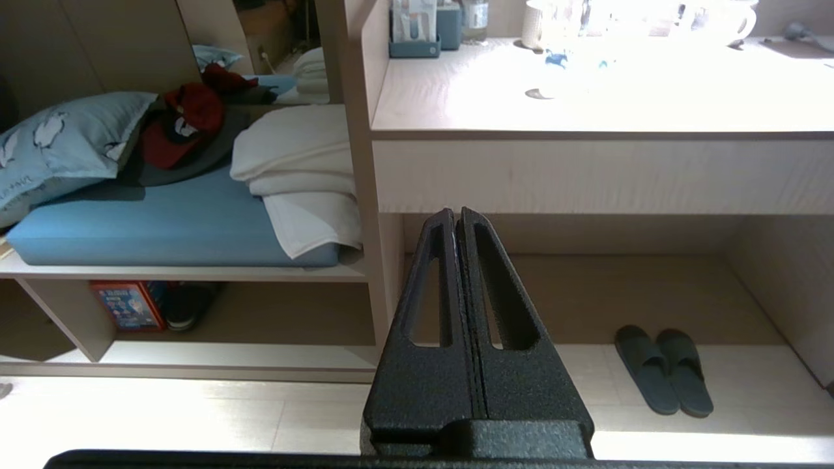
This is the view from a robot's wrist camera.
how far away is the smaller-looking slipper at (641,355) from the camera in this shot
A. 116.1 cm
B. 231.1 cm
A
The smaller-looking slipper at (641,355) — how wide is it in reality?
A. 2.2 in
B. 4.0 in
B
